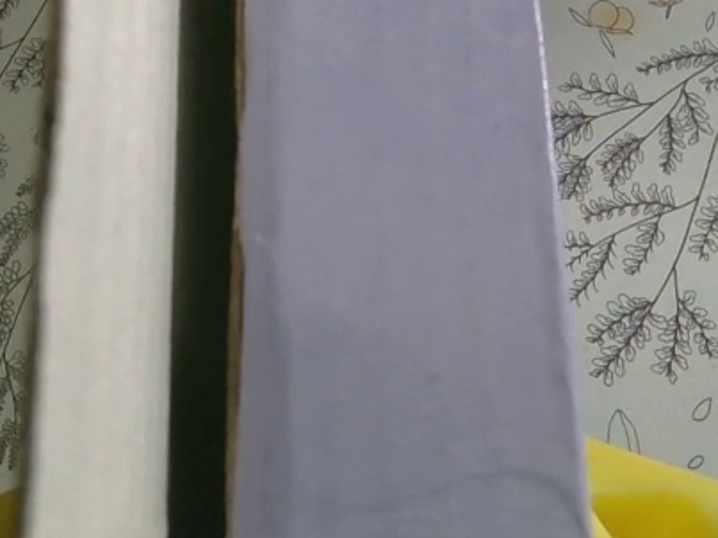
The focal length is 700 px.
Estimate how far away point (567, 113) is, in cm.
19.9
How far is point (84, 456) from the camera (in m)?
0.047
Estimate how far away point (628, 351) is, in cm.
18.2
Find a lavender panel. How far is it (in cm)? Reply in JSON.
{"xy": [398, 220], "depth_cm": 5.5}
